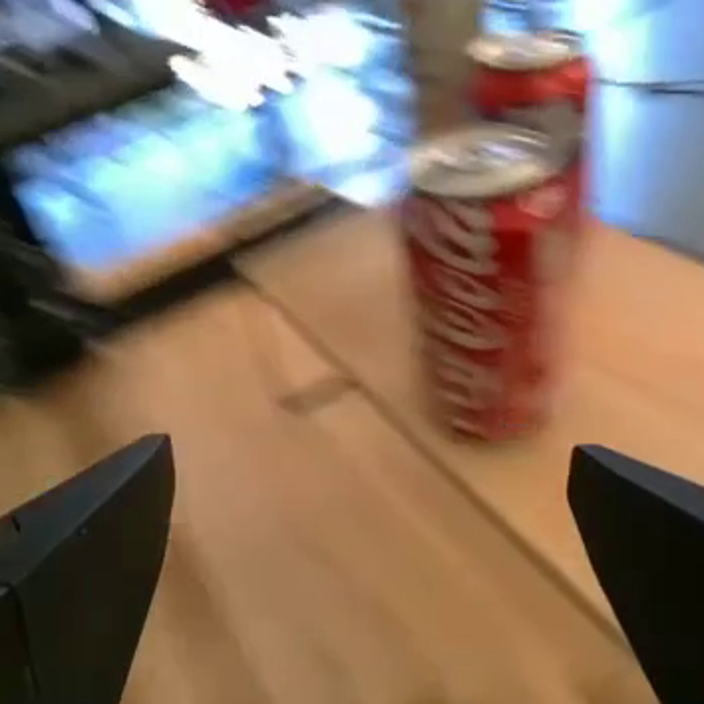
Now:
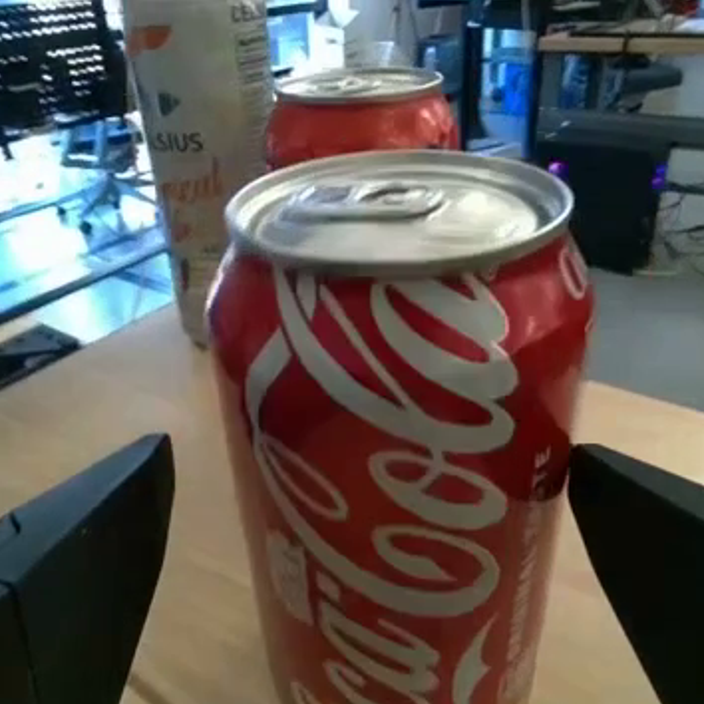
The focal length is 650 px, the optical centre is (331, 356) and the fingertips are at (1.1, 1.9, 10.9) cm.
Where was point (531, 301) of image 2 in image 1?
[507, 214]
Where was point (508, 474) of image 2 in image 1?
[498, 285]
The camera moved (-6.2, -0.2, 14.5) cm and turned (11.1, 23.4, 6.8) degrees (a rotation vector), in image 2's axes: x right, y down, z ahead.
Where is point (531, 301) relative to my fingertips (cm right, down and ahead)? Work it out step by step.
In image 1: (507, 214)
Lens distortion: small
With the camera's turn undone = (507, 214) rotated by (-11.1, -23.4, -6.8) degrees = (226, 342)
Shift in x = 226 - 531 = -305 px
Pixels from centre = 226 - 331 = -105 px
Depth = (focal length · move right - pixels from centre · move ahead) / shift = (650 · (-6.2) - (-105) · 14.5) / (-305) = (-4030 - (-1522.5)) / (-305) = -2507.5 / (-305) = 8.2 cm
Right of the camera = (x - centre x) · depth / focal length = (531 - 331) · 8.2 / 650 = 2.5 cm
Down from the camera = (y - centre y) · depth / focal length = (301 - 356) · 8.2 / 650 = -0.7 cm
Offset = (right, down, depth) - fingertips = (2.5, -0.7, 8.2) - (1.1, 1.9, 10.9) = (1.4, -2.6, -2.7) cm
Is that point where the fingertips would close? no
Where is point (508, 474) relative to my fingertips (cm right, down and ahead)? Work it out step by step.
In image 1: (498, 285)
Lens distortion: small
With the camera's turn undone = (498, 285) rotated by (-11.1, -23.4, -6.8) degrees = (226, 410)
Shift in x = 226 - 508 = -282 px
Pixels from centre = 226 - 331 = -105 px
Depth = (focal length · move right - pixels from centre · move ahead) / shift = (650 · (-6.2) - (-105) · 14.5) / (-282) = (-4030 - (-1522.5)) / (-282) = -2507.5 / (-282) = 8.9 cm
Right of the camera = (x - centre x) · depth / focal length = (508 - 331) · 8.9 / 650 = 2.4 cm
Down from the camera = (y - centre y) · depth / focal length = (474 - 356) · 8.9 / 650 = 1.6 cm
Offset = (right, down, depth) - fingertips = (2.4, 1.6, 8.9) - (1.1, 1.9, 10.9) = (1.3, -0.3, -2.0) cm
Is that point where the fingertips would close? yes
